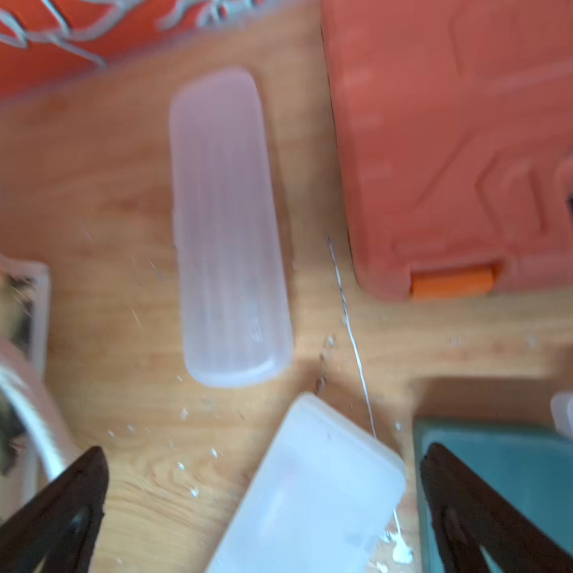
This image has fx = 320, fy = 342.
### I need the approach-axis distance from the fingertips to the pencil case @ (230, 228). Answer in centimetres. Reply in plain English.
17.0 cm ahead.

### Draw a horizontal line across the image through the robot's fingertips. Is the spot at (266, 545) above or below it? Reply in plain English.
The spot at (266, 545) appears below the robot's fingertips in the image.

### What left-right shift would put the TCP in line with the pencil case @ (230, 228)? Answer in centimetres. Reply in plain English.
Probably 3.0 cm to the left.

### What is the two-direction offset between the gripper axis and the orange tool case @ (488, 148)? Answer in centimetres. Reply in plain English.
It's 9.9 cm to the right and 7.3 cm up.

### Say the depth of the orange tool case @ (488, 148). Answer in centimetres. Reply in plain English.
Close to 14.6 cm.

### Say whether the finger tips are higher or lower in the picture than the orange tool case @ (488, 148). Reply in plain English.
In the picture, the finger tips appear lower than the orange tool case @ (488, 148).

